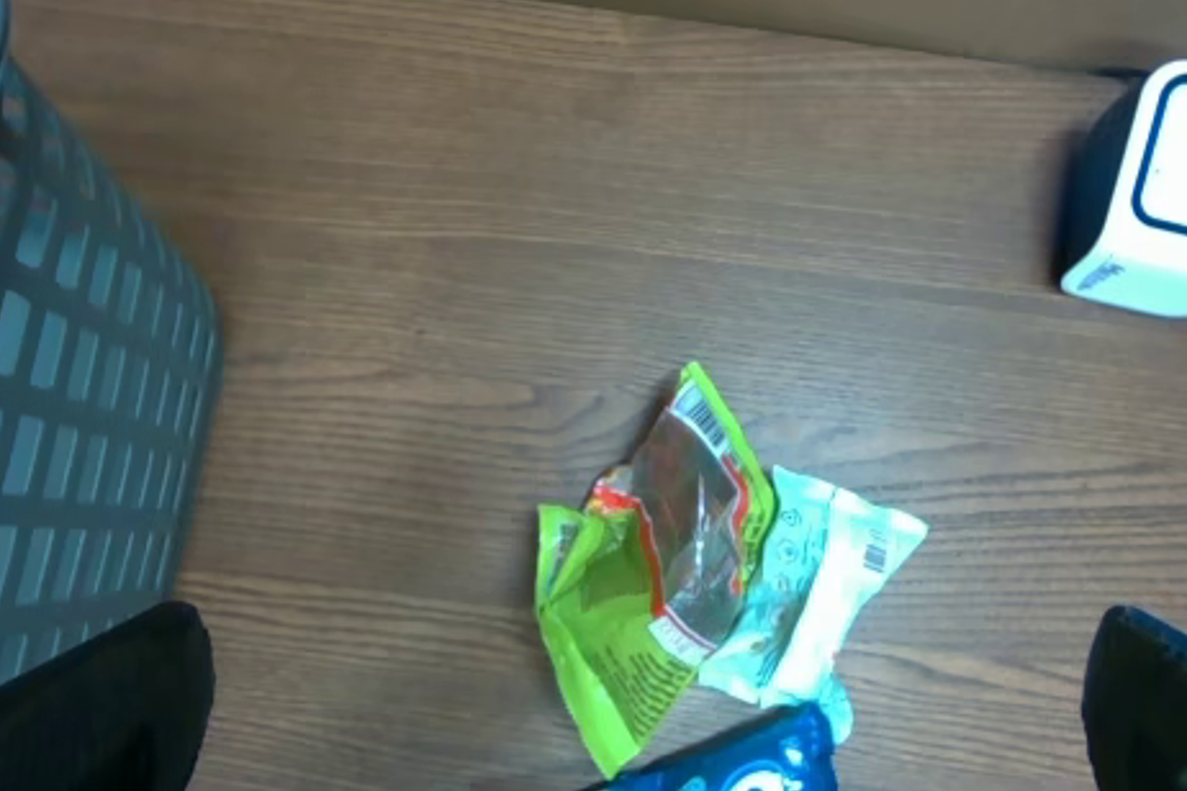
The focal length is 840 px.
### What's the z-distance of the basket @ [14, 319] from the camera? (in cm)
26.9 cm.

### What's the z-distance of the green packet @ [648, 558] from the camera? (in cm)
40.8 cm.

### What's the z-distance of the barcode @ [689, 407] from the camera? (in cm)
43.1 cm.

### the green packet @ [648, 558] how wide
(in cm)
10.2 cm.

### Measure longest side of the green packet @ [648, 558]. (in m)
0.146 m.

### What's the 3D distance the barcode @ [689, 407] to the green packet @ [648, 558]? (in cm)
7.9 cm.

